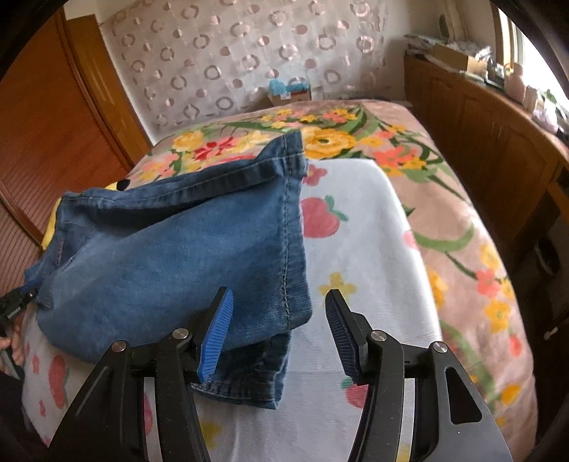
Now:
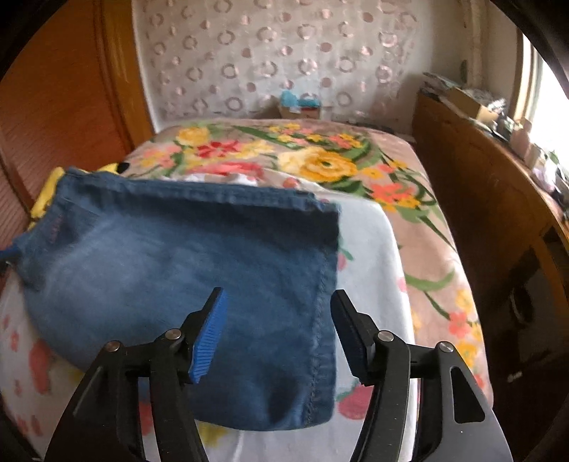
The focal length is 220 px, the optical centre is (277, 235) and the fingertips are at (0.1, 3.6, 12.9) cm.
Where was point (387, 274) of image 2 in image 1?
[389, 230]
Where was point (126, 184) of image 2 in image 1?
[113, 195]
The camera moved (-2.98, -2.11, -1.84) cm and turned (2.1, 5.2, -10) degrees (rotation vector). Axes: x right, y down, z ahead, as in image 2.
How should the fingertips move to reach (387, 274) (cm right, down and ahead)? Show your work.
In image 1: (389, 230)
Lens distortion: too large to triangulate
Estimated depth: about 18.8 cm
Right of the camera: about 10.4 cm
Down from the camera: about 3.8 cm
From the fingertips = (right, down, depth) - fingertips = (10.4, 3.8, 18.8) - (0.1, 3.6, 12.9) = (10.3, 0.2, 5.9) cm
Between the fingers? no
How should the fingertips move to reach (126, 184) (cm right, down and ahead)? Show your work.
In image 1: (113, 195)
Lens distortion: too large to triangulate
Estimated depth: about 24.2 cm
Right of the camera: about -20.6 cm
Down from the camera: about -6.9 cm
From the fingertips = (right, down, depth) - fingertips = (-20.6, -6.9, 24.2) - (0.1, 3.6, 12.9) = (-20.7, -10.5, 11.3) cm
Between the fingers? no
